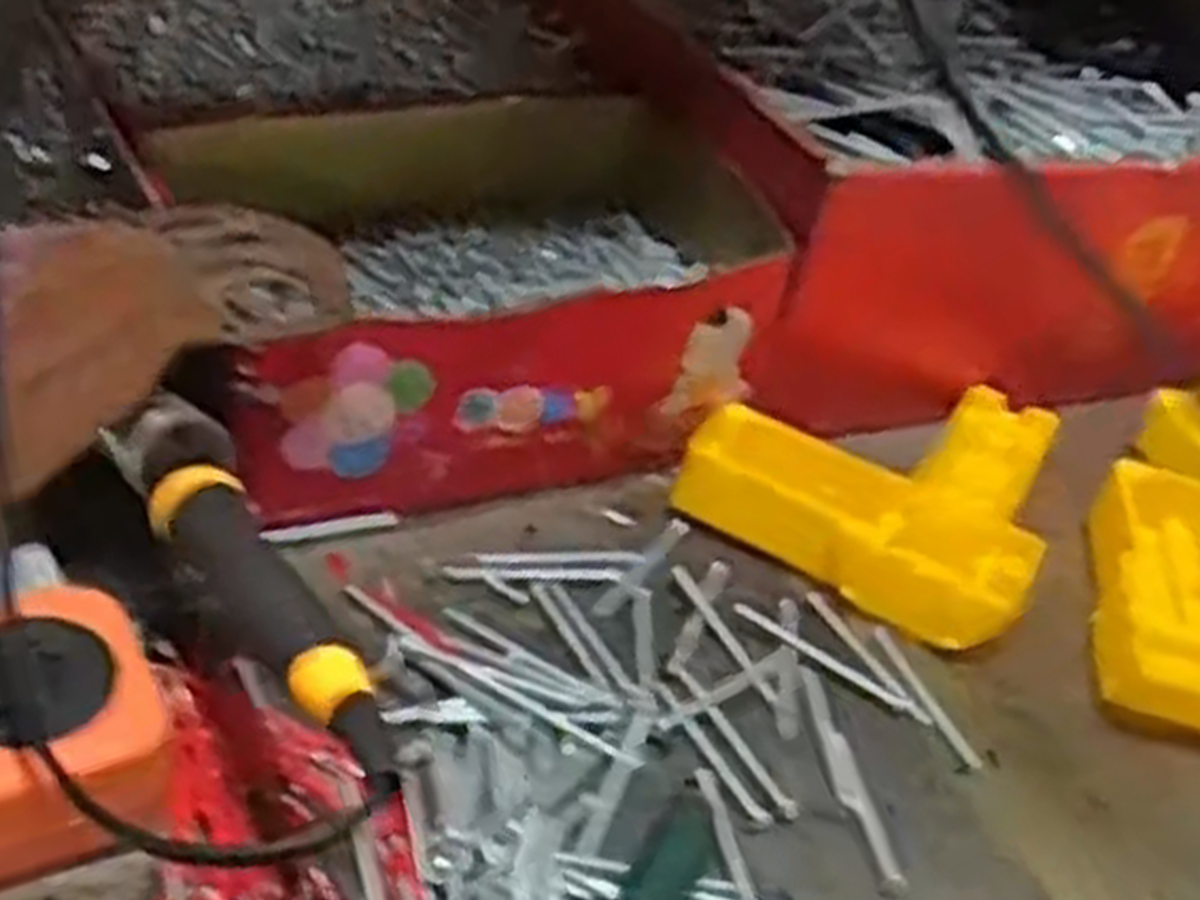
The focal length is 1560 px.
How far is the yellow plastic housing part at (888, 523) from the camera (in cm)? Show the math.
Endpoints: (669, 501), (1025, 501)
Physical size ≈ 12.9 cm
Size in pixels = 1025 - 669 = 356 px
Distance from the camera = focal length * physical size / size in pixels = 1560 * 12.9 / 356 = 56.5 cm
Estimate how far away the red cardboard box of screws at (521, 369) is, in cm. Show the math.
Endpoints: (238, 356), (778, 304)
Physical size ≈ 19.6 cm
Size in pixels = sqrt((778 - 238)^2 + (356 - 304)^2) = 542 px
Distance from the camera = focal length * physical size / size in pixels = 1560 * 19.6 / 542 = 56.4 cm
